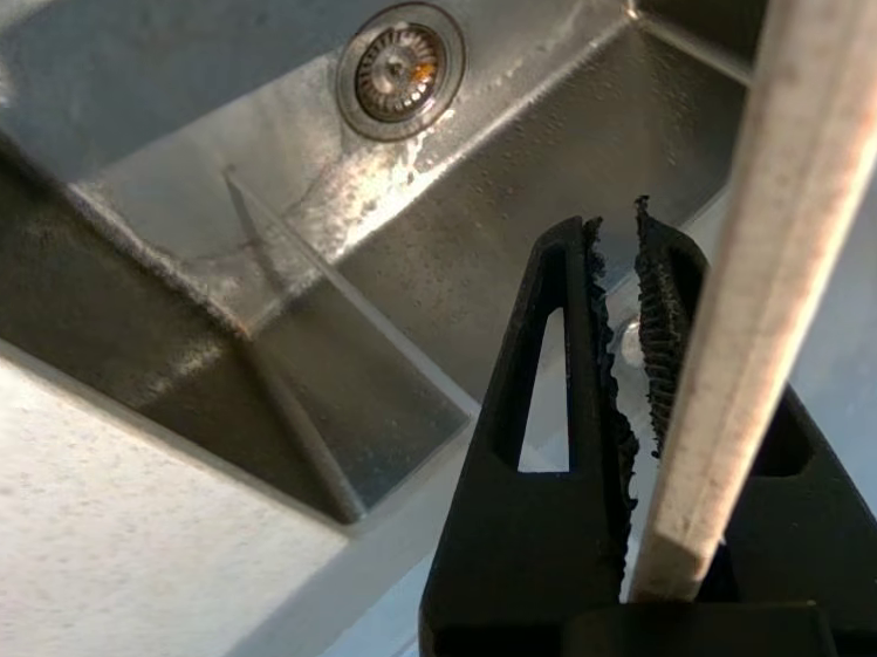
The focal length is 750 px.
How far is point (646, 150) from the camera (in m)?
0.655
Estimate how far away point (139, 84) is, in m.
0.472
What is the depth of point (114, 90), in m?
0.465
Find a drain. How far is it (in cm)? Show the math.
Position in the image: (401, 66)
Endpoints: (367, 136), (432, 6)
Apparent span = sqrt((432 - 367)^2 + (136 - 6)^2) = 145 px
Actual span ≈ 11.5 cm
Depth = focal length * actual span / apparent span = 750 * 11.5 / 145 = 59.5 cm
